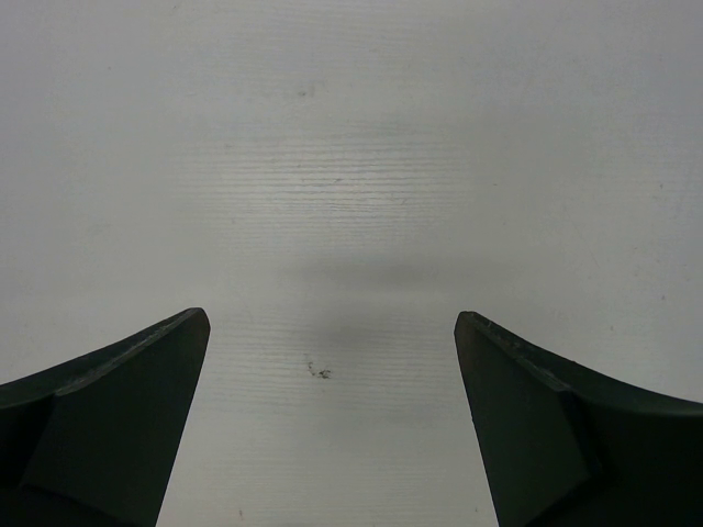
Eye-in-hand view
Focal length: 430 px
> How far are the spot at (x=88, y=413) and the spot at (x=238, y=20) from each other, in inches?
10.6 in.
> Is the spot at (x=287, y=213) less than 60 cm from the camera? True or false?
True.
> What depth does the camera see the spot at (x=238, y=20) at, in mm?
273 mm.
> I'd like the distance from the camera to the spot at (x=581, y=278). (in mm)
282 mm.
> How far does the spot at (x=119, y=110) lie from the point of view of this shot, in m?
0.279 m.
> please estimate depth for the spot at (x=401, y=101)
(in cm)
27.6 cm.
